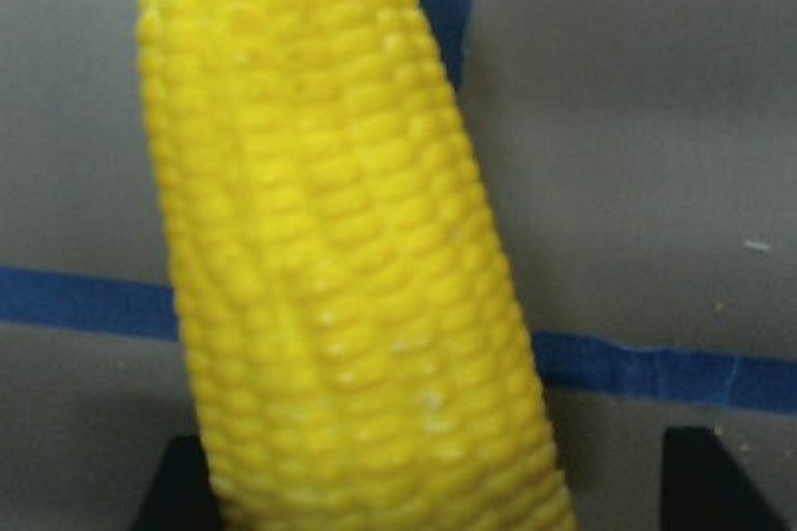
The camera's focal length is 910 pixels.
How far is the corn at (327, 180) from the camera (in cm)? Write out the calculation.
Real size ≈ 4.2 cm
Endpoints: (164, 223), (468, 144)
Apparent size = sqrt((468 - 164)^2 + (223 - 144)^2) = 314 px
Depth = focal length * real size / apparent size = 910 * 4.2 / 314 = 12.2 cm
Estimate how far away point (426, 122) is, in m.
0.117
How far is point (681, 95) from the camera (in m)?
0.154
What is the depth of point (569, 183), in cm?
15.6
